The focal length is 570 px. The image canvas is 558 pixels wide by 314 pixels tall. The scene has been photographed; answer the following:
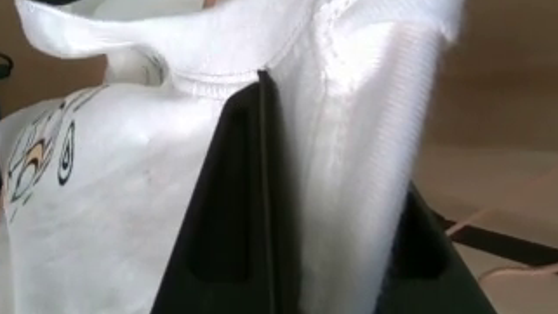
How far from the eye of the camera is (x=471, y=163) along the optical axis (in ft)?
2.830

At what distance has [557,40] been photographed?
0.709 m

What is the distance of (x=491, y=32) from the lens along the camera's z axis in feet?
2.632

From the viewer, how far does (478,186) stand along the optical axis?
33.74 inches

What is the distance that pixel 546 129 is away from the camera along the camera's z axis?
0.719 m

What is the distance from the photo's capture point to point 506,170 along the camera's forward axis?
2.599ft
